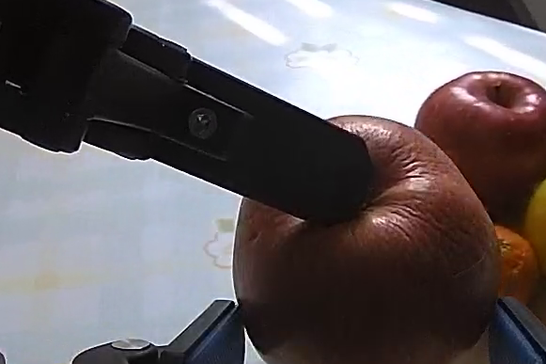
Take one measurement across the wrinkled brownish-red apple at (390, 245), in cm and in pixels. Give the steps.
Physical size ~ 5.0 cm
Edges: (264, 359), (465, 179)
Size in the image = sqrt((465 - 264)**2 + (359 - 179)**2) = 270 px
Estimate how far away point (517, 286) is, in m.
0.250
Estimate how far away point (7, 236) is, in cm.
31.6
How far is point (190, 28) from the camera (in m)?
0.487
